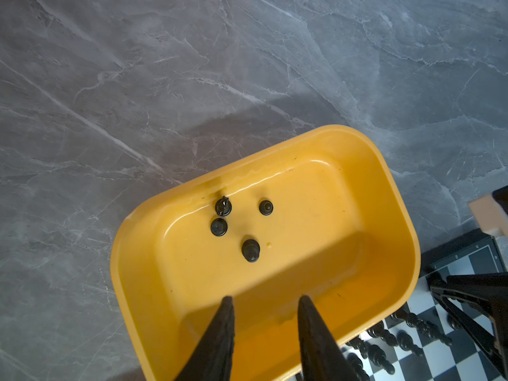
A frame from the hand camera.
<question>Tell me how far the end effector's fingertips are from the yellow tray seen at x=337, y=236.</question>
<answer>Estimated at 17.5 cm.</answer>
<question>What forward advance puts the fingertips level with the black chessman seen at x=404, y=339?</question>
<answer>Roughly 7.3 cm ahead of the tips.</answer>
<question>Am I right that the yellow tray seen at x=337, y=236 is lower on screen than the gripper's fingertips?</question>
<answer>No.</answer>
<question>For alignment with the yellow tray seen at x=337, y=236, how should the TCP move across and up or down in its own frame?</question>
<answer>It's 8.3 cm right and 7.2 cm down.</answer>
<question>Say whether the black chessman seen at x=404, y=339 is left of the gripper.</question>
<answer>no</answer>
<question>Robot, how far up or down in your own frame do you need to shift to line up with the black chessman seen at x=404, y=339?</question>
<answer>Target offset 15.2 cm down.</answer>
